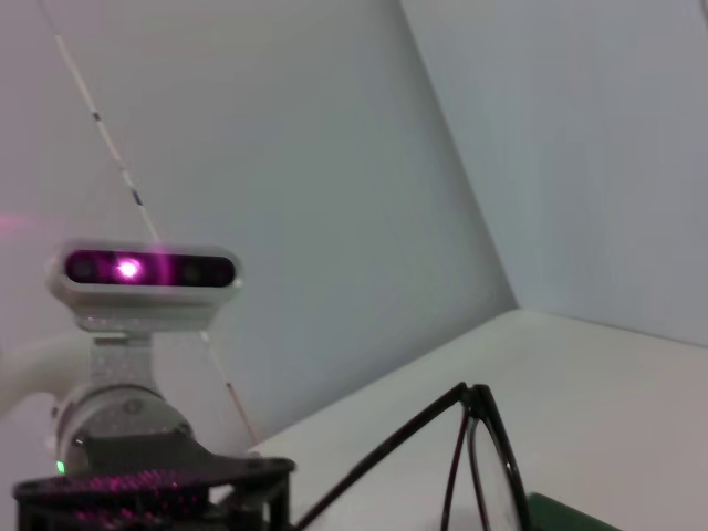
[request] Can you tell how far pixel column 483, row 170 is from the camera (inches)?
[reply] 31.3 in from the camera.
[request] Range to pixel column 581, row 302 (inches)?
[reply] The depth is 29.0 in.
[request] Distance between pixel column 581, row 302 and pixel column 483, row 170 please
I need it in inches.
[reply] About 7.4 in.
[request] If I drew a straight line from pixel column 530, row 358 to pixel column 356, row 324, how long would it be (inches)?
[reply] They're about 7.8 in apart.
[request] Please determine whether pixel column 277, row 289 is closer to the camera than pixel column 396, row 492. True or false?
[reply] False
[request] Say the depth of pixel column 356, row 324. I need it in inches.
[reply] Roughly 30.7 in from the viewpoint.
